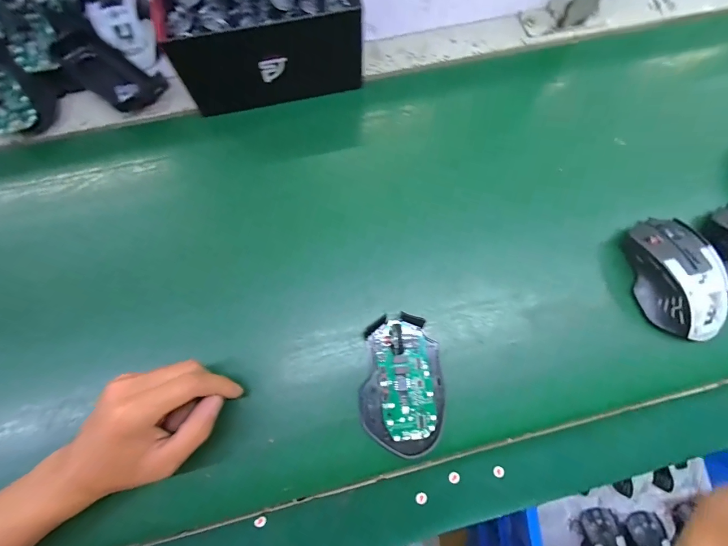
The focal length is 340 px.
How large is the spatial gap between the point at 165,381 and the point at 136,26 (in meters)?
0.393

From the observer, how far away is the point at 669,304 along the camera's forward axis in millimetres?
313

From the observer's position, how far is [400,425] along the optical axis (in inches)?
11.54

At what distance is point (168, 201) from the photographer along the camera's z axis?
0.401 m

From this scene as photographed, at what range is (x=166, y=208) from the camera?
1.322ft

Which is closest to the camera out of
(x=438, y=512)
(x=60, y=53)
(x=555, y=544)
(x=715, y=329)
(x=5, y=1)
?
(x=438, y=512)

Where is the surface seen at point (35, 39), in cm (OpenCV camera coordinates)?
(-36.4, -25.8, 37.9)

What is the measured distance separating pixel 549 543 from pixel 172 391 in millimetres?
715

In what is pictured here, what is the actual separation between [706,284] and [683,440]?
13.9 centimetres

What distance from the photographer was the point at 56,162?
1.284 ft

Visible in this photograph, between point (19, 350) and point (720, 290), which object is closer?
point (720, 290)

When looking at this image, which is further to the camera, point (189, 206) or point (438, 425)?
point (189, 206)

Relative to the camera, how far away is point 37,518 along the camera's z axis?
0.790 feet

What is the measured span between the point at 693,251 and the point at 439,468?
29.5cm

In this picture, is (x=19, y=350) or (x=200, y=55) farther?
(x=19, y=350)

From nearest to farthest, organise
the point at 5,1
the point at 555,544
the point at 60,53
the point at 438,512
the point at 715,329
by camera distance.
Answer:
the point at 438,512
the point at 715,329
the point at 60,53
the point at 5,1
the point at 555,544

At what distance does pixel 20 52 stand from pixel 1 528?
1.480ft

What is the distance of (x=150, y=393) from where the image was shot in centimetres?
24.1

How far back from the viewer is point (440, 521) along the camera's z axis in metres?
0.278

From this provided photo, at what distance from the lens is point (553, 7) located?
41.7 centimetres

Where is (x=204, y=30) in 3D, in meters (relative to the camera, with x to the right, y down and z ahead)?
(-0.156, -0.237, 0.335)

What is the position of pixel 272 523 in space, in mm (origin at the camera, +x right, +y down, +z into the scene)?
(-74, 203, 278)

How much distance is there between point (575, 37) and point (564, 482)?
0.494 meters
